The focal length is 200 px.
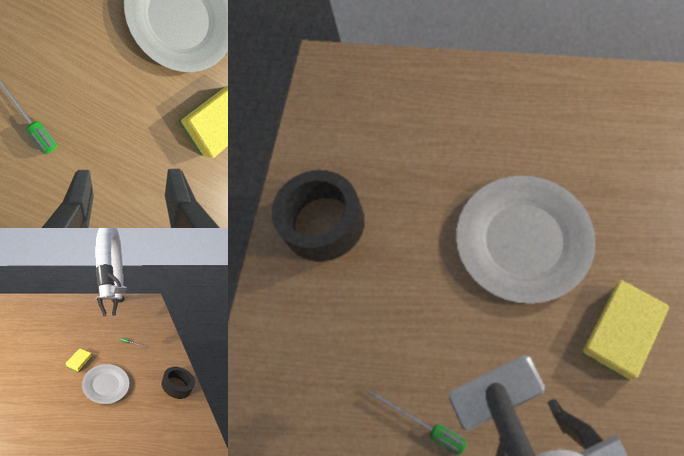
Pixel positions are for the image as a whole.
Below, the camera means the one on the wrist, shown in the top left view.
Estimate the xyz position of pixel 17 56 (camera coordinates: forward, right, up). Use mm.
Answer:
(255, -119, 72)

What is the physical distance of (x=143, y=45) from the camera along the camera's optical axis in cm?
27.0

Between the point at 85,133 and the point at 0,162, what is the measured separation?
0.334 ft

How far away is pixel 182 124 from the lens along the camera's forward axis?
0.915ft

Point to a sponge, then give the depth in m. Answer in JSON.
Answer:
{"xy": [219, 120], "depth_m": 0.264}

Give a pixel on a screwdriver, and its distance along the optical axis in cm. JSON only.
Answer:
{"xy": [33, 127], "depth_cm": 23.2}

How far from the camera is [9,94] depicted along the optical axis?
9.36 inches

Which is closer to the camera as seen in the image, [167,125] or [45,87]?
[45,87]

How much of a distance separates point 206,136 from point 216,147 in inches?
0.81

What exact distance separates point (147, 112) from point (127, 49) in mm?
92

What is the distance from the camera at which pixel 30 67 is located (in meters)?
0.256

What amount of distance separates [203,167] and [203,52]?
0.170 m

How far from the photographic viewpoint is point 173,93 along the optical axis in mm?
287

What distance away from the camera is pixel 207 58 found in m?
0.288

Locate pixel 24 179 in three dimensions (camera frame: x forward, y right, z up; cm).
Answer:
(24.3, -10.5, -7.7)

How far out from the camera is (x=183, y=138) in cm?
28.3

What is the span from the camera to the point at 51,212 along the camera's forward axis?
245 mm

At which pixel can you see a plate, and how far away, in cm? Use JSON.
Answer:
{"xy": [182, 31], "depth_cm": 29.5}
